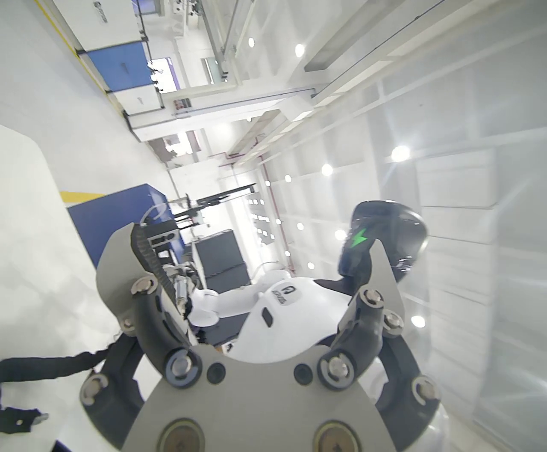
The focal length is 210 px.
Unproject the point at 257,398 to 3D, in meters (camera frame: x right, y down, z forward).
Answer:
(-0.001, 0.043, 0.051)

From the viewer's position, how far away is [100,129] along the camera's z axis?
2.935 metres

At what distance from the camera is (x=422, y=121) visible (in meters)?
2.446

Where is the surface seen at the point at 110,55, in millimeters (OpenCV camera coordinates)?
(-2540, -2907, 3147)

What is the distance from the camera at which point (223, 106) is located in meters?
4.056

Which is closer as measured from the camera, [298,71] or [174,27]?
[298,71]

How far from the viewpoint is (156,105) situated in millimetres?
4359

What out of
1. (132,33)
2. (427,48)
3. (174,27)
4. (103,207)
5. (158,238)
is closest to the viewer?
(158,238)

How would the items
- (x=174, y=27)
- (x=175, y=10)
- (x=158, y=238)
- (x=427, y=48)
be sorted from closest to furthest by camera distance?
(x=158, y=238), (x=427, y=48), (x=175, y=10), (x=174, y=27)

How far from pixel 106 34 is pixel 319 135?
4.044 m

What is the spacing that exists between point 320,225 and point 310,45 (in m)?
3.592

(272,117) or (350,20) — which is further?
(272,117)

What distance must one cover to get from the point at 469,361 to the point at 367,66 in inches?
171.74

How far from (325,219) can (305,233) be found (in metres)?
1.118

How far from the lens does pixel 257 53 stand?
14.820 feet

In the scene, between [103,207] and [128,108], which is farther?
[128,108]

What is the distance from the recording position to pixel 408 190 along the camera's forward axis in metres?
2.874

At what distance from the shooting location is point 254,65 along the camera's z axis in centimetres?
470.6

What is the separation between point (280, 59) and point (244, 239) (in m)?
4.622

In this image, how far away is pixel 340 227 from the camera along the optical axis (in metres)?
4.515

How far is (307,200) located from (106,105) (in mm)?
4734

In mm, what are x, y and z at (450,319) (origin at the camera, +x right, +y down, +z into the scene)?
(2777, 1326, 2812)

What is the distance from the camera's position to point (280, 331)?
0.411m
